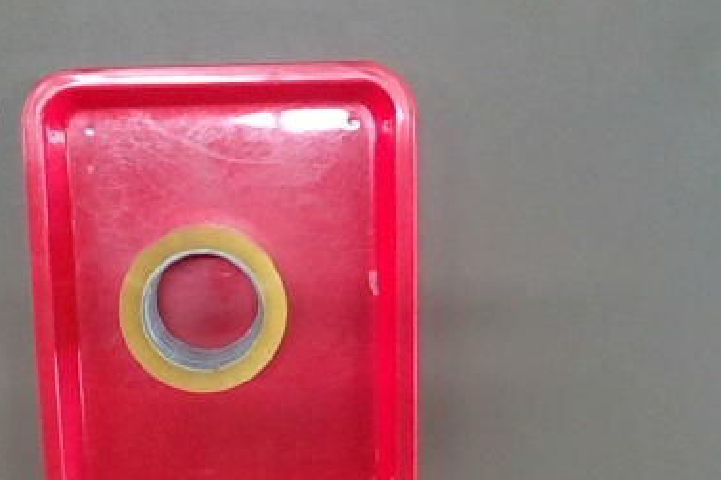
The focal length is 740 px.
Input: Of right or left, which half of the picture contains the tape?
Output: left
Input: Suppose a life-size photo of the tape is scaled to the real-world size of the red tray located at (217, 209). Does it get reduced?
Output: no
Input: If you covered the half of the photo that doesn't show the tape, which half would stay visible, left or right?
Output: left
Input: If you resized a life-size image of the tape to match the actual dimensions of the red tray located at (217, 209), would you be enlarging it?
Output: yes
